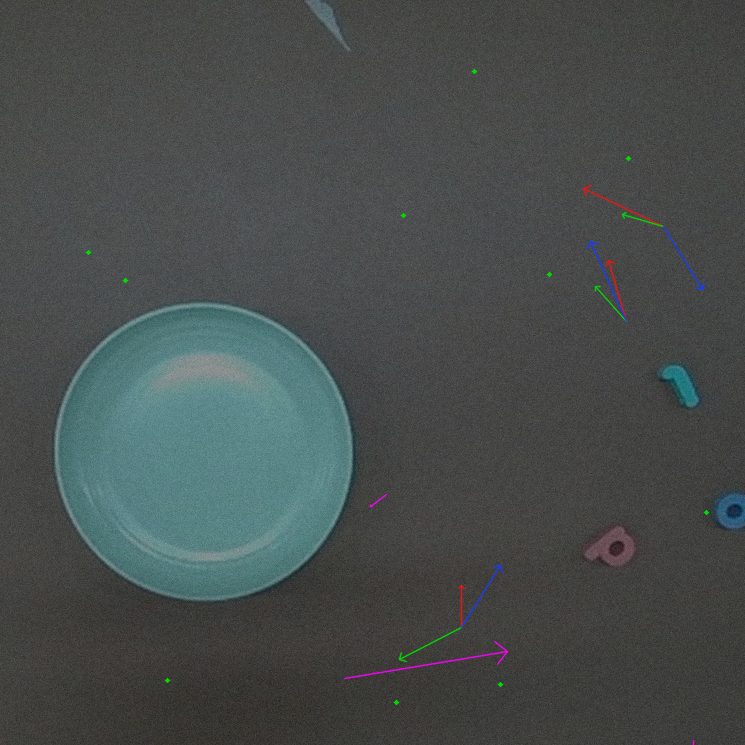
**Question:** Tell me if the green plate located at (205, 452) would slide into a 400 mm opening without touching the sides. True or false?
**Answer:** true

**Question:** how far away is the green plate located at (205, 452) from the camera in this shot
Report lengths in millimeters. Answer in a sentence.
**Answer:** Measured from the camera, the green plate located at (205, 452) is 583 mm away.

